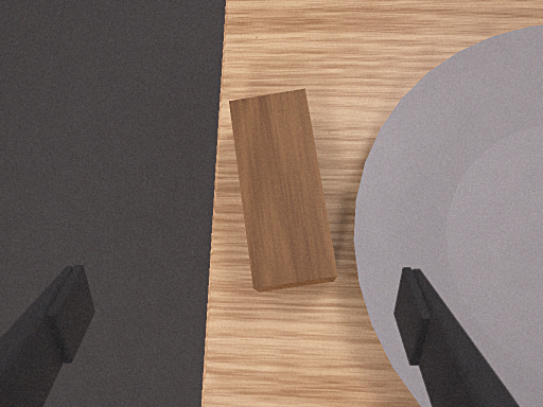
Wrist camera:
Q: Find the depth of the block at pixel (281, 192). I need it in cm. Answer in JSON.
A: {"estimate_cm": 23.5}
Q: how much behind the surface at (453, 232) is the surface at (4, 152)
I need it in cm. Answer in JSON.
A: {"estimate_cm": 86.8}
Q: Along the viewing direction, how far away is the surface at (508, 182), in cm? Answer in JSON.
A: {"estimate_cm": 26.1}
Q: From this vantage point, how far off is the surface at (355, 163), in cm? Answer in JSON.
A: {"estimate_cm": 27.4}
